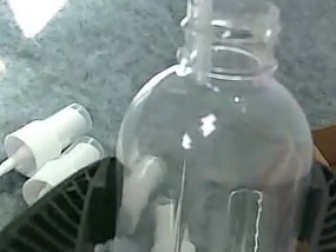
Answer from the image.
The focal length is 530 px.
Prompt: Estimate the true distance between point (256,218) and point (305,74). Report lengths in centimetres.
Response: roughly 28.6 centimetres

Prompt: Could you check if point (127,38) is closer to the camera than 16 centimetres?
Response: no

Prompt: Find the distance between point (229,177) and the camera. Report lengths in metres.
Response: roughly 0.112 metres

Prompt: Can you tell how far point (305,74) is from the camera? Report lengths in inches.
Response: roughly 15.1 inches

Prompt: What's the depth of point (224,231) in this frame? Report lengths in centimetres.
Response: roughly 11.7 centimetres

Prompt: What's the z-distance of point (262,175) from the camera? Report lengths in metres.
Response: roughly 0.112 metres

